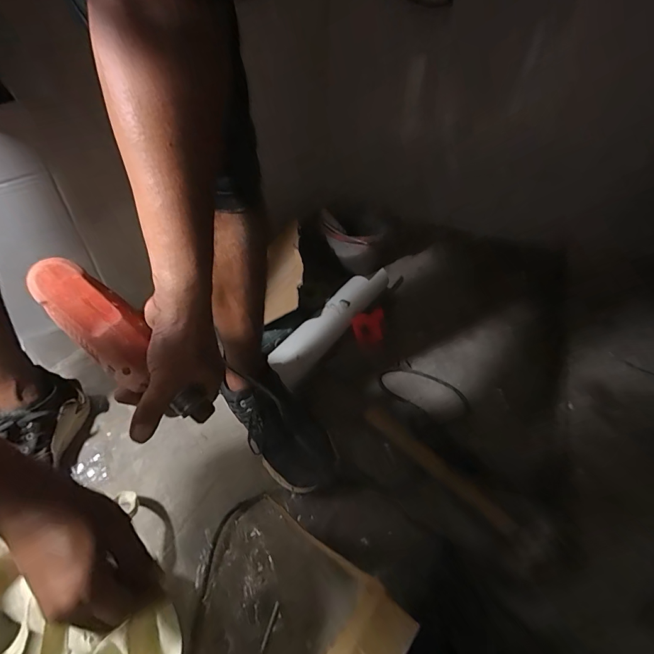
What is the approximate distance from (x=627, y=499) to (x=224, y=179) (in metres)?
0.745

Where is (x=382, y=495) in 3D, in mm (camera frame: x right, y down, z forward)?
(82, 248, 527)

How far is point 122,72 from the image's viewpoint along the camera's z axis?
26.7 centimetres

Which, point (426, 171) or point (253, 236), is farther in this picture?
point (426, 171)

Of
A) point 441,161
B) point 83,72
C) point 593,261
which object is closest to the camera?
point 83,72

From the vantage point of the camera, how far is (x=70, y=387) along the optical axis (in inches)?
24.41

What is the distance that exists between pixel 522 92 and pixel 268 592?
1.697 meters

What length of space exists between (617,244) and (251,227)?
122.5 cm

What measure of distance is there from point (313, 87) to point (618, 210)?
3.672ft

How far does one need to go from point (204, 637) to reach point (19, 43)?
83.8 cm

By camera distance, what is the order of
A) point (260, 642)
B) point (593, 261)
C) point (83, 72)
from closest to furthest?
point (260, 642)
point (83, 72)
point (593, 261)

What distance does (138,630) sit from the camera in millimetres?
370

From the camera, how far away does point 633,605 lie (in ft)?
1.522

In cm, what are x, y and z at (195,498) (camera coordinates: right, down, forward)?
(-20.1, 26.2, 54.8)

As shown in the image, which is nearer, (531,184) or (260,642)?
(260,642)

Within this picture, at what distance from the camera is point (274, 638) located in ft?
1.393

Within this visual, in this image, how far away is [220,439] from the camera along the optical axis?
2.029 feet

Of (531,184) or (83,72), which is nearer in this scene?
(83,72)

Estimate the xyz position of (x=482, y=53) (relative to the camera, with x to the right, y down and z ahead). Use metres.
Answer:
(0.597, -1.052, 1.381)

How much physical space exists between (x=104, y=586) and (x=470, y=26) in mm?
1857

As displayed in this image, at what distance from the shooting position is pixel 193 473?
578mm

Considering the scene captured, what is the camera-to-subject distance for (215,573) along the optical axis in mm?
460

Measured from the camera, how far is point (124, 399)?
0.366m
